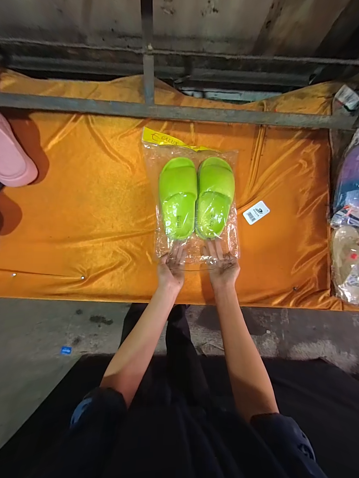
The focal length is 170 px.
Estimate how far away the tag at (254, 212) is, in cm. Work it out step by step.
Opposite edges: (245, 220), (266, 205)
True span ≈ 7.9 cm
Span in pixels = √((266 − 245)² + (220 − 205)²) = 26 px
Distance from the camera = focal length × true span ÷ span in pixels = 170 × 7.9 ÷ 26 = 51.7 cm
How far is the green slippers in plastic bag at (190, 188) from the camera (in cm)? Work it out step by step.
Opposite edges: (190, 145), (190, 264)
True span ≈ 33.3 cm
Span in pixels = 264 − 145 = 119 px
Distance from the camera = focal length × true span ÷ span in pixels = 170 × 33.3 ÷ 119 = 47.6 cm
